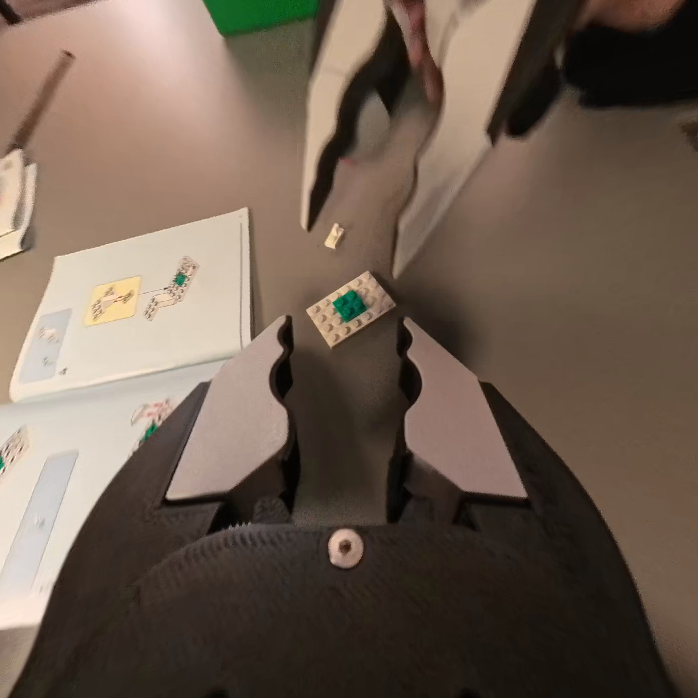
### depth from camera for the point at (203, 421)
3.1 in

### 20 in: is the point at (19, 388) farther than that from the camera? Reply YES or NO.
NO

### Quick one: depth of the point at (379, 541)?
2.0 in

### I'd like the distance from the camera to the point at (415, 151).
9.0 in

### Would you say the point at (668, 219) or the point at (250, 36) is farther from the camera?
the point at (250, 36)

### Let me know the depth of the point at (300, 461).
6.3 in

